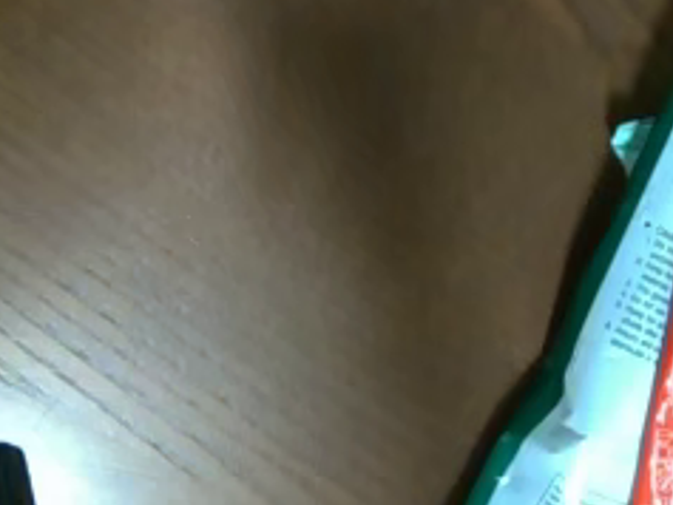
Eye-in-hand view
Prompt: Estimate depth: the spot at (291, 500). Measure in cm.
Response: It's about 29 centimetres away.

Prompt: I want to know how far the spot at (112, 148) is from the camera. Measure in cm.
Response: That's 27 centimetres.

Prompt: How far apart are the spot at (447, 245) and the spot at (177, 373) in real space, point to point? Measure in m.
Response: My estimate is 0.09 metres.

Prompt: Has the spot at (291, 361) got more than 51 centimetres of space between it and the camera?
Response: Nope.

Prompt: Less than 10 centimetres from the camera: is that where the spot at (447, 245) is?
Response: Nope.

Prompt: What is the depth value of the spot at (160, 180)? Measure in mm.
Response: Roughly 277 millimetres from the viewpoint.

